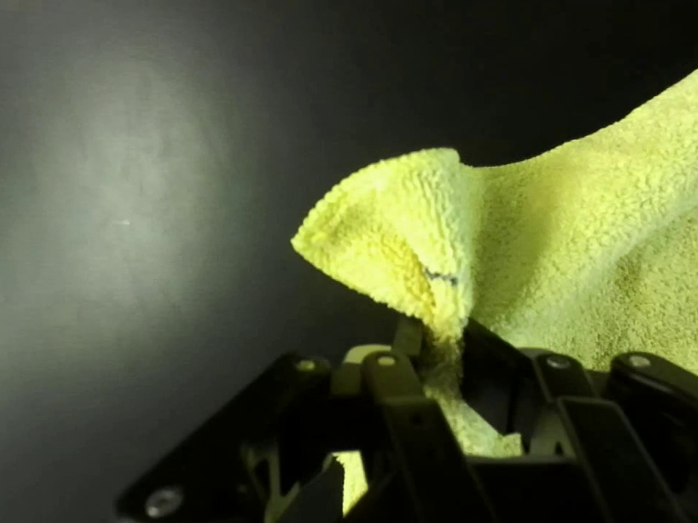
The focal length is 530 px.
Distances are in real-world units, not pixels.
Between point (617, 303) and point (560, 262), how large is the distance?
0.031m

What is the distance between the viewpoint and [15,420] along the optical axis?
1.061 ft

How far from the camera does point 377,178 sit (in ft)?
0.516

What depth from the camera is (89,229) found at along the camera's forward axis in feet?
0.950

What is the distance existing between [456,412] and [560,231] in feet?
0.230

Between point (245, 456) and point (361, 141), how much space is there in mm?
186

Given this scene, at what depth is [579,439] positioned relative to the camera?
0.093 meters

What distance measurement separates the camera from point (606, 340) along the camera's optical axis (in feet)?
0.628

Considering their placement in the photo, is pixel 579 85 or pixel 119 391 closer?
pixel 579 85

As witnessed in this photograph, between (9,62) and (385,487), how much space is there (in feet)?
0.997

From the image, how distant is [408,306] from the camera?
0.532 ft

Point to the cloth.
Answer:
(653, 240)

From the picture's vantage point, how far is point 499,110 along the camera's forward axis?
23.9cm

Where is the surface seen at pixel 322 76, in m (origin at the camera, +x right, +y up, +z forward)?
(-0.013, 0.087, 0.251)

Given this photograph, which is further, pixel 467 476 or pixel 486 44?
pixel 486 44

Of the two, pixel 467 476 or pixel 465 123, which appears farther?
pixel 465 123

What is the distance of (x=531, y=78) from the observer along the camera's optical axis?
23.4 centimetres

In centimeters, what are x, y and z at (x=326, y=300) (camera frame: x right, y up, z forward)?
(-1.2, -2.0, 27.1)
